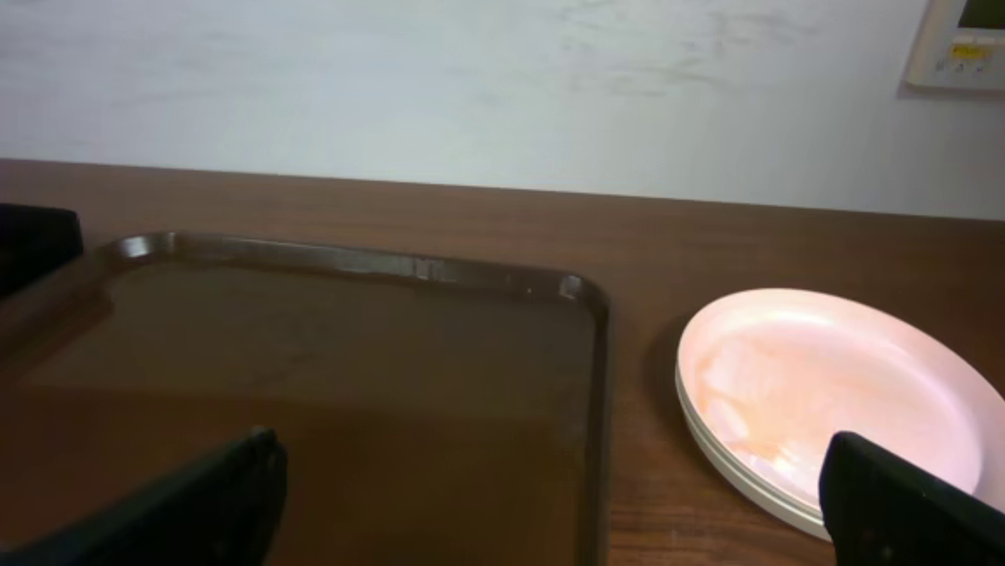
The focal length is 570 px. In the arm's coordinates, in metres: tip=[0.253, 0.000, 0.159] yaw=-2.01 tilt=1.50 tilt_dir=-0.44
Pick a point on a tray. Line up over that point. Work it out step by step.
Tray: at (349, 394)
Where the gripper would land: below the picture
Offset right in the picture ≈ -0.115 m
Offset up in the picture ≈ 0.186 m
Picture right, in the arm's axes = (cos(yaw), sin(yaw)) = (cos(-2.01), sin(-2.01)) = (-0.425, -0.905)
Picture up, in the arm's axes = (-sin(yaw), cos(yaw)) = (0.905, -0.425)
Move = offset right × picture right + offset up × picture up = -0.115 × (-0.425, -0.905) + 0.186 × (0.905, -0.425) = (0.217, 0.025) m
Target = tip + move = (0.253, 0.000) + (0.217, 0.025) = (0.470, 0.025) m
Length of the move = √(0.217² + 0.025²) = 0.218 m
Lined up to begin with (within 0.02 m)? 0.218 ≥ 0.02, so no
